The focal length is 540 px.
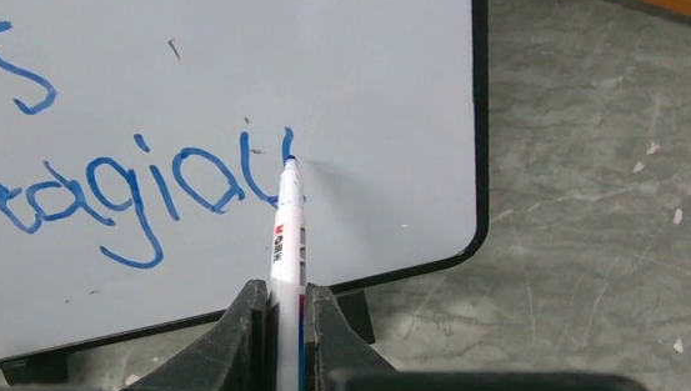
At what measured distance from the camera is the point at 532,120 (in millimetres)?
312

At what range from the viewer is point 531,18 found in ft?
1.114

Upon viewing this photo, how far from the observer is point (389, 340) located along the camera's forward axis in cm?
26.6

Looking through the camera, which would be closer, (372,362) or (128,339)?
(372,362)

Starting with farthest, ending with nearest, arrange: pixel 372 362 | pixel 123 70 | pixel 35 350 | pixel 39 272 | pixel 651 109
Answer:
pixel 651 109 > pixel 35 350 > pixel 39 272 > pixel 123 70 > pixel 372 362

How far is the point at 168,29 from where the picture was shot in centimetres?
18.2

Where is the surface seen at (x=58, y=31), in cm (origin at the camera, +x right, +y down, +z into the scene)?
(-9.6, -5.4, 17.8)

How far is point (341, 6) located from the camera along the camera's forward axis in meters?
0.184

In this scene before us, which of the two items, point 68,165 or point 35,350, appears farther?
point 35,350

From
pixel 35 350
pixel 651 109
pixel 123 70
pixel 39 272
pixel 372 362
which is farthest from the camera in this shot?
pixel 651 109

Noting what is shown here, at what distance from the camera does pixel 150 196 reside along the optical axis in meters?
0.212

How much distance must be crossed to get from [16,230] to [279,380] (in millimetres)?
158

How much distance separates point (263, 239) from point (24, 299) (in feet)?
0.363

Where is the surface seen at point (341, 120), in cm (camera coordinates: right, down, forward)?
(-0.2, -2.8, 20.5)

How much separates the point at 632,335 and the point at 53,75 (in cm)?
27.3

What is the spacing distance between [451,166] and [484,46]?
0.156 feet

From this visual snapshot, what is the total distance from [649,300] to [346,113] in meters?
0.181

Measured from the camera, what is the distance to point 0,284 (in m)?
0.224

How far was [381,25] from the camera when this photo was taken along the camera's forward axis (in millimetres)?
189

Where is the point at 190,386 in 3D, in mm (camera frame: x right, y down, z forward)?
(-23, 28, 78)

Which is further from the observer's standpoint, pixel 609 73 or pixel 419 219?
pixel 609 73

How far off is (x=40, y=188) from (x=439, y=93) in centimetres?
15.7

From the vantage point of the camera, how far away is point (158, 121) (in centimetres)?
19.7
